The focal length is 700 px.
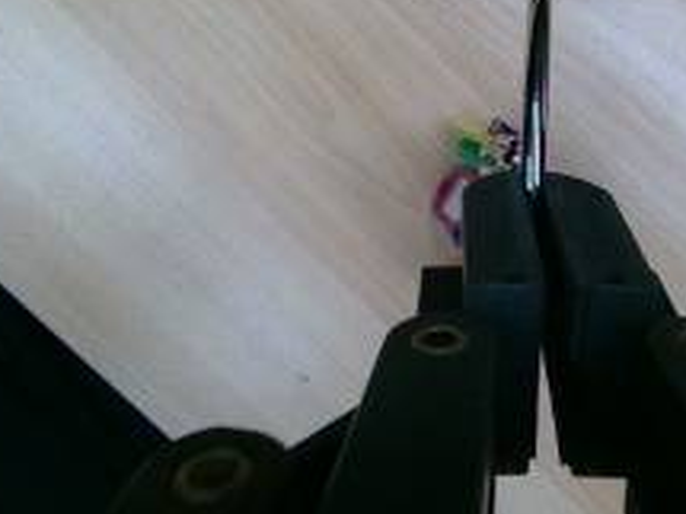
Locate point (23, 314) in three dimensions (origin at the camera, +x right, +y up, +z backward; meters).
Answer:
(-0.122, -0.022, -0.301)

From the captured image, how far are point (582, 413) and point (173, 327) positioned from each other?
0.764ft

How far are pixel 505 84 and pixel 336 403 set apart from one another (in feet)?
0.48

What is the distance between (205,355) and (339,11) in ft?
0.48

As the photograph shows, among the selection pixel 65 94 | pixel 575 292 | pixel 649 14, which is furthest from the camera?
pixel 65 94

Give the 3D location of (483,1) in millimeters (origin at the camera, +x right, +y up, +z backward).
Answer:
(56, 102, -265)

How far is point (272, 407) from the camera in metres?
0.29

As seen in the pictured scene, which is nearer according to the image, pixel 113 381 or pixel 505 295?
pixel 505 295

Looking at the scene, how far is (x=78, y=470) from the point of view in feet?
1.01

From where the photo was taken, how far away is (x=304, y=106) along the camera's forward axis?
0.28 meters

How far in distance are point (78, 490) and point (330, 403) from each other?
0.11 metres

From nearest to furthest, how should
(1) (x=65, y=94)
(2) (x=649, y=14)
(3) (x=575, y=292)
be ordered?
1. (3) (x=575, y=292)
2. (2) (x=649, y=14)
3. (1) (x=65, y=94)

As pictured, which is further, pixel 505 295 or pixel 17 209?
pixel 17 209

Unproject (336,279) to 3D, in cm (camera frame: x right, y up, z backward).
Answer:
(-0.1, -0.9, -28.4)

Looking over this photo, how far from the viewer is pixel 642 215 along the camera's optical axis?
10.55 inches

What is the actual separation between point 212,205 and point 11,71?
91mm

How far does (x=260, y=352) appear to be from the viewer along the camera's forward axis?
0.954 feet

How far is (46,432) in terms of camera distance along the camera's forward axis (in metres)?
0.31

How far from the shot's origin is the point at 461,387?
0.07 metres

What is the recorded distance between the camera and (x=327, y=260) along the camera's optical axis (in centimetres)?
28.3

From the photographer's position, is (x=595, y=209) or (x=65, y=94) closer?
(x=595, y=209)

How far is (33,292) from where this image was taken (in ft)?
0.97

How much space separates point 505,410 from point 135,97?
23.9 cm
